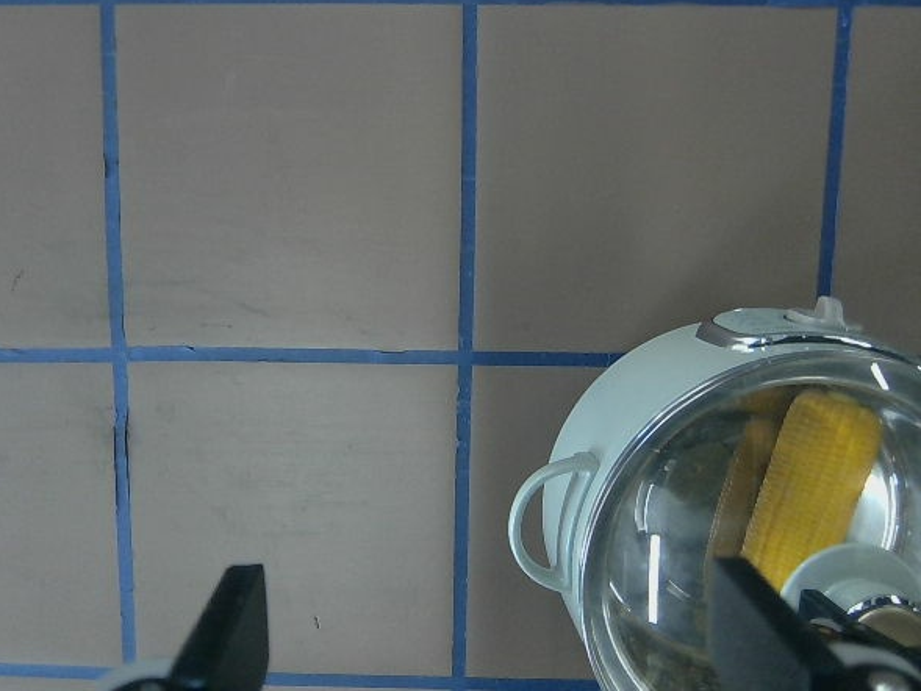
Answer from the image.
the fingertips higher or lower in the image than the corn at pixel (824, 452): Lower.
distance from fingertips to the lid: 32.1cm.
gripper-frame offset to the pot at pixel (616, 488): Right: 8.5cm, down: 5.0cm and forward: 20.2cm.
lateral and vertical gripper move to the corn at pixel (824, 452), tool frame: Right: 21.0cm and down: 4.3cm.
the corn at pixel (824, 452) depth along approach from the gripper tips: 23.8cm.
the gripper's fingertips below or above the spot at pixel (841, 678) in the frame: Above.
